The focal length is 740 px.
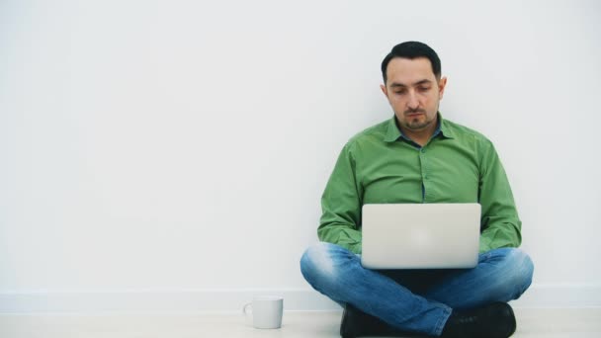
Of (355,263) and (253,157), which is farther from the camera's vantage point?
(253,157)

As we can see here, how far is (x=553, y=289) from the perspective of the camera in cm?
315

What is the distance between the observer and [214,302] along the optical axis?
10.2 feet

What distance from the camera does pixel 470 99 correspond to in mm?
3178

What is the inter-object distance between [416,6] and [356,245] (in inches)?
45.9

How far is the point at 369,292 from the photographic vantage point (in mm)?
2344

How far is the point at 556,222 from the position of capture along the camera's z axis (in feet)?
10.4

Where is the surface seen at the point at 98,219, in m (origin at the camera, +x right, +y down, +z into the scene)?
(-0.85, 0.21, 3.12)

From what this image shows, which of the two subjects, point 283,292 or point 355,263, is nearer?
point 355,263

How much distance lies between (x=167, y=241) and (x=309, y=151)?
0.71 metres

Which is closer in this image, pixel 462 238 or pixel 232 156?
pixel 462 238

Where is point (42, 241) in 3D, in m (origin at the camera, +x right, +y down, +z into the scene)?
(-1.09, 0.31, 3.12)

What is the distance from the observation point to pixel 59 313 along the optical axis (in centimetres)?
306

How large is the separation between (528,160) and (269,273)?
1207 mm

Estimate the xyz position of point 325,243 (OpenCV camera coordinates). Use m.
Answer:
(0.08, 0.25, 2.47)

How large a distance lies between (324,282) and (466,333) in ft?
1.55

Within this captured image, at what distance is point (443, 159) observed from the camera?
2.80 meters

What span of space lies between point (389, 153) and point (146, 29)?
3.86ft

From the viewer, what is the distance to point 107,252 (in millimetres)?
3115

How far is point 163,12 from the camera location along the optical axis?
315cm

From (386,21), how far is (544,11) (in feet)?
2.24
